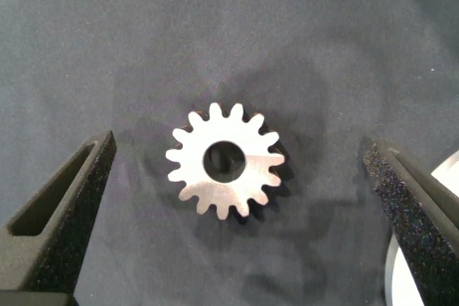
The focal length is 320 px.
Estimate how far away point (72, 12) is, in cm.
13.8
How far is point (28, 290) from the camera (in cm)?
6.4
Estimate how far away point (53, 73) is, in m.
0.142
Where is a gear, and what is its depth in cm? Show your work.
Location: (221, 129)
Edges: (173, 161), (283, 161)
Size in pixels = 283 - 173 = 110 px
Physical size ≈ 3.9 cm
Depth = focal length · physical size / size in pixels = 320 · 3.9 / 110 = 11.3 cm
